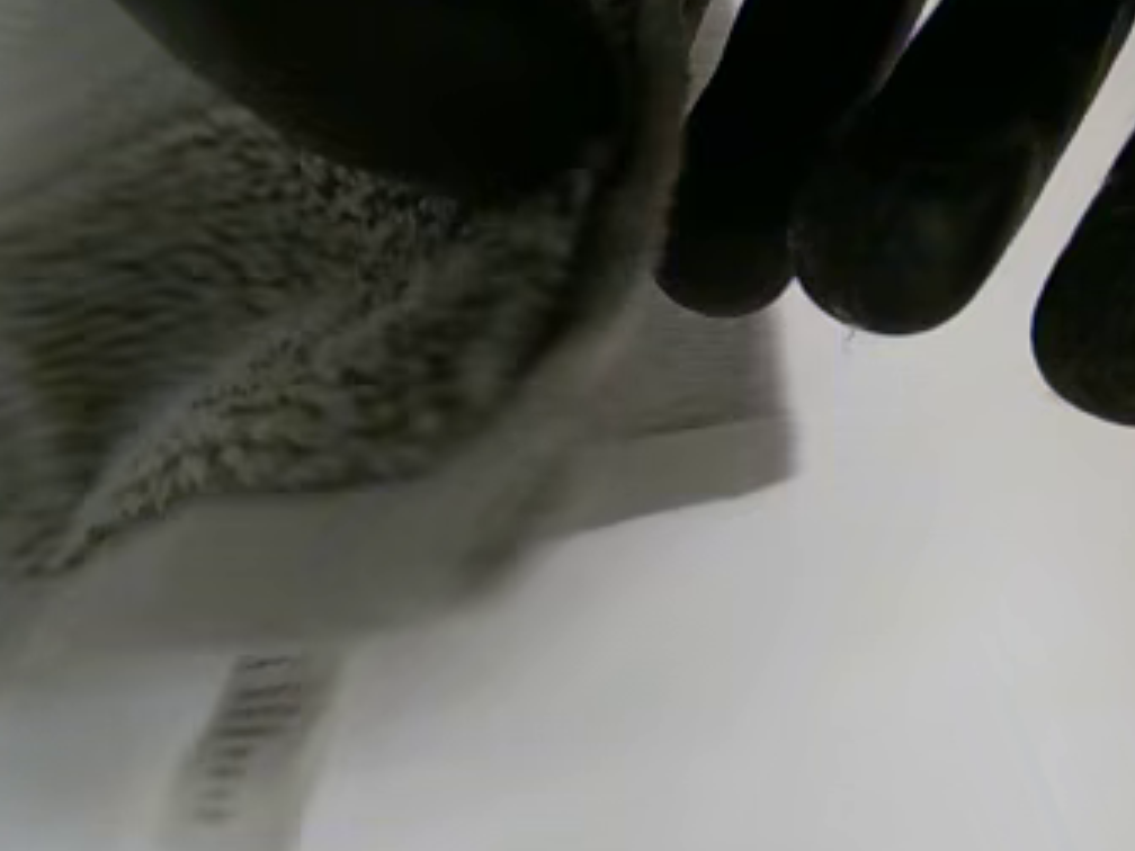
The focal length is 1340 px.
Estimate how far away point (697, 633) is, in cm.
34.5
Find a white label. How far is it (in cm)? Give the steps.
Location: (248, 764)
Edges: (195, 741), (315, 776)
Size in the image = sqrt((315 - 195)^2 + (776 - 741)^2) = 125 px
Real size: about 2.5 cm
Distance from the camera = focal length * real size / size in the image = 1340 * 2.5 / 125 = 26.8 cm
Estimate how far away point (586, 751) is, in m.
0.316
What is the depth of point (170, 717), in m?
0.256
